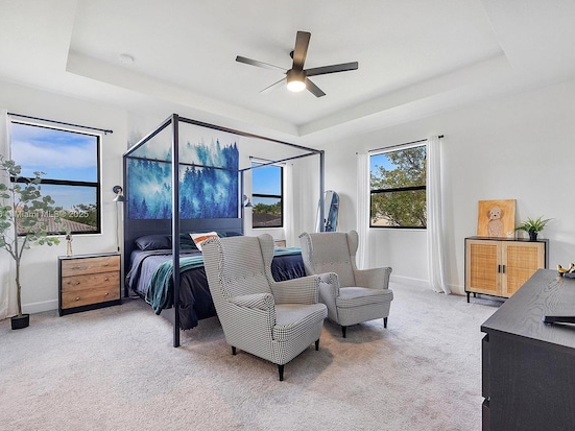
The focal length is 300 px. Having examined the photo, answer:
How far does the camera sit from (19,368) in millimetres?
2301

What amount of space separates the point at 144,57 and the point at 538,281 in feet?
13.3

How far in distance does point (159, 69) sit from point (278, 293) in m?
3.00

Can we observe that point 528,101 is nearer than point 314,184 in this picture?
Yes

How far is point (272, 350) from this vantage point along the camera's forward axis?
6.93ft

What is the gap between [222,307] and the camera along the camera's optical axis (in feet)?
7.99

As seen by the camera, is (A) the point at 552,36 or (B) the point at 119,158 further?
(B) the point at 119,158

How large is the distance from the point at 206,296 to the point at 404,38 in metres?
3.21

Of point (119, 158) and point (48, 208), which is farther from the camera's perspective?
point (119, 158)

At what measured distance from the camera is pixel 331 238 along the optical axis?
11.5 ft

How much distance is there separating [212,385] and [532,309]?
1913mm

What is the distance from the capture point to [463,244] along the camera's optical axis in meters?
4.29

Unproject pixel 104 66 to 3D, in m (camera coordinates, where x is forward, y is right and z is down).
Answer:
(3.44, -2.12, -1.73)

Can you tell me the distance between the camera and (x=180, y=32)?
2.86m

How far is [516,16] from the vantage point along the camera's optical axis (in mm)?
2393

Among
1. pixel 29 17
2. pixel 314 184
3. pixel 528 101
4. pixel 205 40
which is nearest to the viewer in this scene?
pixel 29 17

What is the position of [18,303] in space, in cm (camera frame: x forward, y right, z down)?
(321, -291, 95)

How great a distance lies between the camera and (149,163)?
4534 millimetres

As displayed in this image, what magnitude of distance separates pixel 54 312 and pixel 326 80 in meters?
4.47

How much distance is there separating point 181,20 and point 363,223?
4.10 metres

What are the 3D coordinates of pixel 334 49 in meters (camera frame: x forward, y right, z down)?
(3.16, 0.51, -1.78)

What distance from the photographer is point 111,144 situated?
4.21 meters

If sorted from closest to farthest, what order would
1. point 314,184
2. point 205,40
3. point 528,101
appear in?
point 205,40 → point 528,101 → point 314,184
